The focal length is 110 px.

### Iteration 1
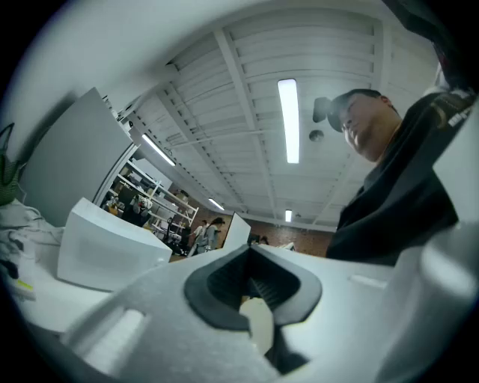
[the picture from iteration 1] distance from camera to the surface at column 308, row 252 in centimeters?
379 centimetres
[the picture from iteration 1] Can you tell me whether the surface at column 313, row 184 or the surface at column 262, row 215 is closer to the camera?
the surface at column 313, row 184

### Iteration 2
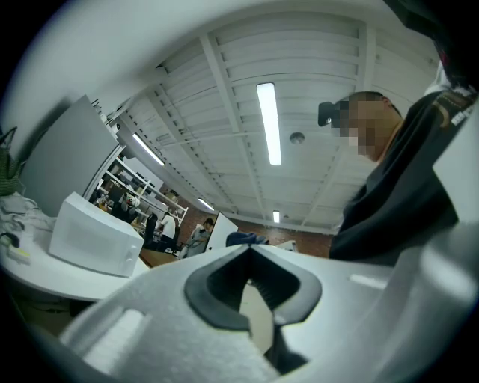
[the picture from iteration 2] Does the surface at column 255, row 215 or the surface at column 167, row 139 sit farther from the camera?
the surface at column 255, row 215
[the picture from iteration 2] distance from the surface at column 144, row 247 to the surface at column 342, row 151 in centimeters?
426 centimetres
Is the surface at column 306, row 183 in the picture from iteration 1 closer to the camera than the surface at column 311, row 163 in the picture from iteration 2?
no
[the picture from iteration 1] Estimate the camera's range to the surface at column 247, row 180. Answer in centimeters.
324 centimetres
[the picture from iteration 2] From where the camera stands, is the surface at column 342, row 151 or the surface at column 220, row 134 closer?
the surface at column 342, row 151
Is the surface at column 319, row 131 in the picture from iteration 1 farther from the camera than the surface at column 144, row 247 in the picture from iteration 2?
no
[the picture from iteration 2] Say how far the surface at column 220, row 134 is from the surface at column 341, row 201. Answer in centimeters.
349 centimetres
